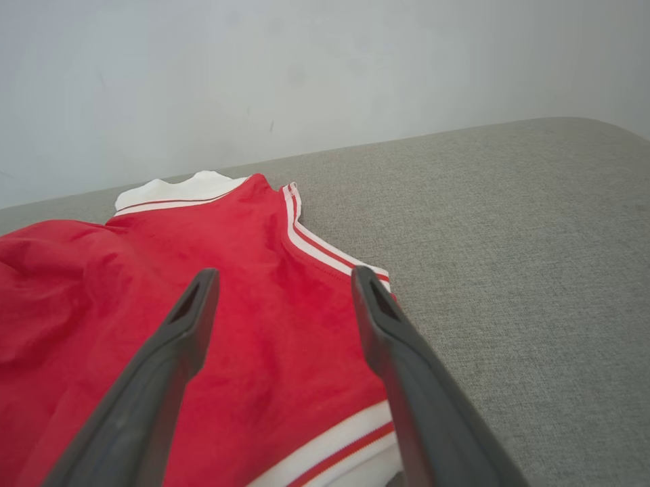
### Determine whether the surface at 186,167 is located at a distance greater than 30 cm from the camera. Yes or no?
yes

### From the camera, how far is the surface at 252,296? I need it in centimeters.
20.7 cm or so.

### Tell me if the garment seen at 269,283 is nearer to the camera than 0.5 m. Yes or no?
yes

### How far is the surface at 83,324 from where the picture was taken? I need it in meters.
Maybe 0.208 m.

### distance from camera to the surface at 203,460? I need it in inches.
Close to 5.6 in.

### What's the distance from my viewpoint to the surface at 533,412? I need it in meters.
Roughly 0.158 m from the viewpoint.

